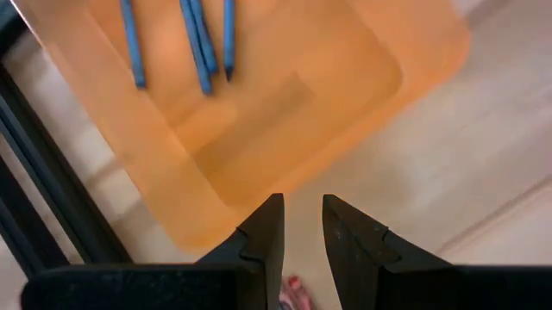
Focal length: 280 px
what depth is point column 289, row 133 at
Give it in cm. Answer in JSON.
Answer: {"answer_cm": 21.1}
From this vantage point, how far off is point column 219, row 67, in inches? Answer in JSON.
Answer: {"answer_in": 8.6}
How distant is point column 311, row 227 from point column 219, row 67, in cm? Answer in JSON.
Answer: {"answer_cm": 14.3}
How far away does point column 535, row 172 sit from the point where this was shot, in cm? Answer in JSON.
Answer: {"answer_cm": 18.4}
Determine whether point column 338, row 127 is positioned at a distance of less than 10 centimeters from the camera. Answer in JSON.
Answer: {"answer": false}
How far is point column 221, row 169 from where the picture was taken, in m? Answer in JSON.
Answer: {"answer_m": 0.221}
